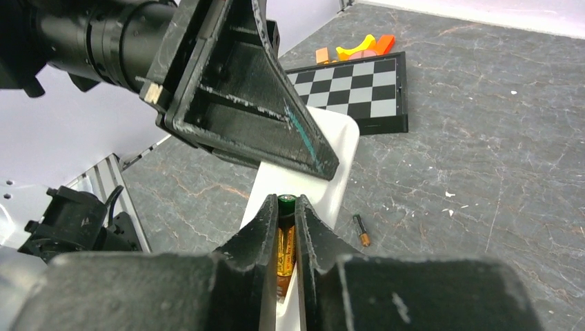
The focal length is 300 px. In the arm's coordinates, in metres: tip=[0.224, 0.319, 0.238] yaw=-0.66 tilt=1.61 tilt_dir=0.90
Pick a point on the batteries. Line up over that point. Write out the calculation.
Batteries: pixel (284, 241)
Going straight down, the gripper lands at: (355, 320)
Gap right in the image ≈ -0.002 m
Gap up in the image ≈ -0.022 m (measured parallel to the ground, though from here the point appears above the landing spot)
Image right, in the arm's axes = (cos(yaw), sin(yaw)) = (cos(-0.66), sin(-0.66)) = (0.790, -0.613)
Image up, in the arm's axes = (-sin(yaw), cos(yaw)) = (0.613, 0.790)
Move = gap right * image right + gap up * image up = -0.002 * (0.790, -0.613) + (-0.022) * (0.613, 0.790) = (-0.015, -0.016) m
Goal = tip + move = (0.224, 0.319) + (-0.015, -0.016) = (0.209, 0.303) m
Length of the move = sqrt((-0.015)^2 + (-0.016)^2) = 0.022 m
Already lined up (within 0.02 m)? 0.022 >= 0.02, so no
